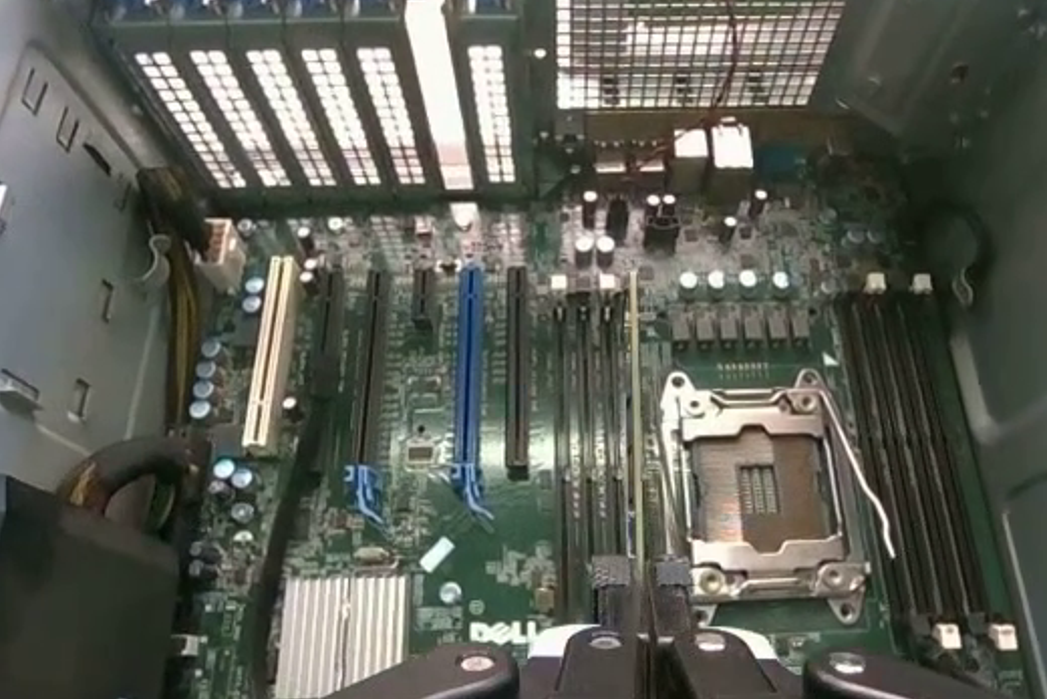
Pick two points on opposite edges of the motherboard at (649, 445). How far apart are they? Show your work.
Physical size: about 30.8 cm
Edge pixels: (210, 478), (963, 423)
Apparent size = sqrt((963 - 210)^2 + (478 - 423)^2) = 755 px
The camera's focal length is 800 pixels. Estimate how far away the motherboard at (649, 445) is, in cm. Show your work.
Distance = focal length * physical size / apparent size = 800 * 30.8 / 755 = 32.6 cm
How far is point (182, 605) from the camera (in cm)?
29.4
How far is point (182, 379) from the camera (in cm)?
32.5
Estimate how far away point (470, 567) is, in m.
0.304
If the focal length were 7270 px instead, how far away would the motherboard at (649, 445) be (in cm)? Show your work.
Distance = focal length * physical size / apparent size = 7270 * 30.8 / 755 = 296.6 cm
